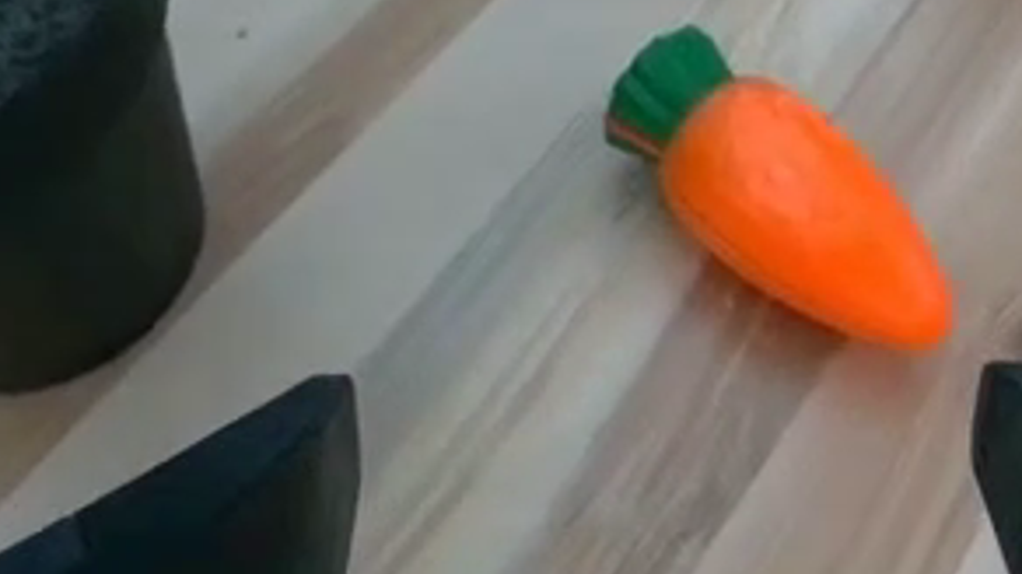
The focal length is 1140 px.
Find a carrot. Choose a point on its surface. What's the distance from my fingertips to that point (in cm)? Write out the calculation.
Where the fingertips would meet: at (662, 420), depth ≈ 11.0 cm
Carrot: at (782, 197), depth ≈ 24.2 cm
Ahead = object depth − fingertip depth = 24.2 − 11.0 = 13.2 cm
Right of the fingertips ≈ 3.8 cm
Down from the fingertips ≈ -2.4 cm
Total distance = √(ahead² + right² + down²) = √(13.2² + 3.8² + (-2.4)²) = 13.9 cm
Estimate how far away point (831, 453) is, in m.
0.245
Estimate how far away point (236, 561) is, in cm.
7.7
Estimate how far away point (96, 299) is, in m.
0.243
